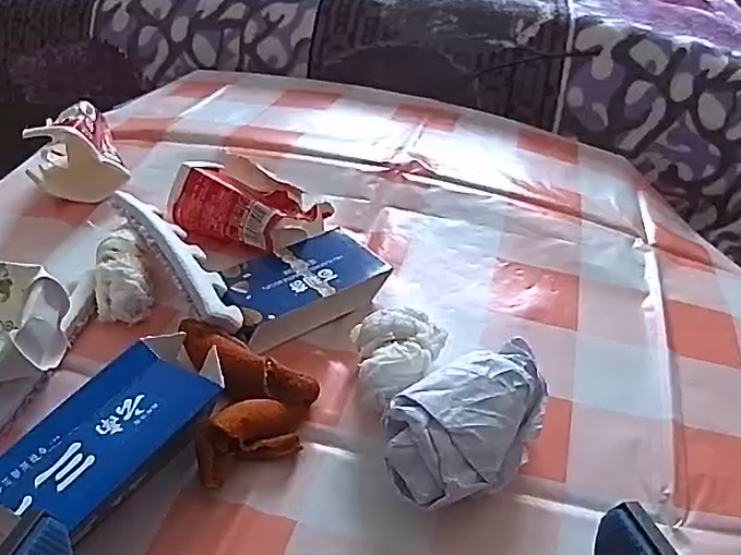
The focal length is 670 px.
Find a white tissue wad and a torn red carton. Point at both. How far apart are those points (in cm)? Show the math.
White tissue wad: at (458, 430), depth: about 27.0 cm
Torn red carton: at (228, 198), depth: about 40.8 cm
Gap in the image plane: about 16.9 cm
Depth gap = 40.8 - 27.0 = 13.8 cm
Straight-line distance = sqrt(gap in the image plane^2 + depth gap^2) = sqrt(16.9^2 + 13.8^2) = 21.8 cm
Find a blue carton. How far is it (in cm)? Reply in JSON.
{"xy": [131, 415], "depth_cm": 28.1}
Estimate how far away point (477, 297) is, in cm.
40.0
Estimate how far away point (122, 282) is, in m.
0.36
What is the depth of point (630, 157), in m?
0.60
